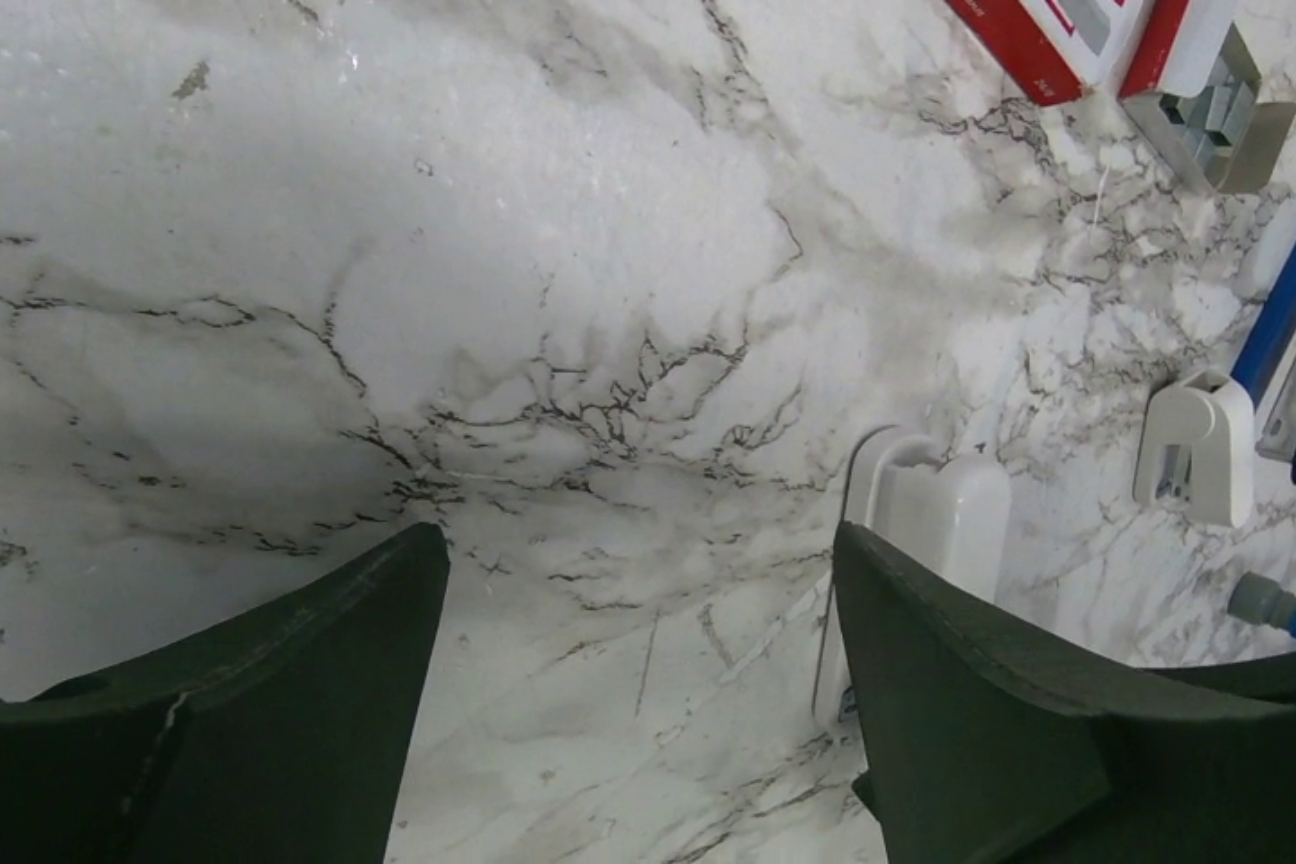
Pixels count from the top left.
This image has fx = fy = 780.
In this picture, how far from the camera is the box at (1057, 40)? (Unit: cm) 19.9cm
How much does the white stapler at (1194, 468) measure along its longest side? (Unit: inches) 2.6in
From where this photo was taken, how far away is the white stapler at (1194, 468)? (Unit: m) 0.332m
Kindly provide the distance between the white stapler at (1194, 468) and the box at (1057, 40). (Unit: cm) 21.5cm
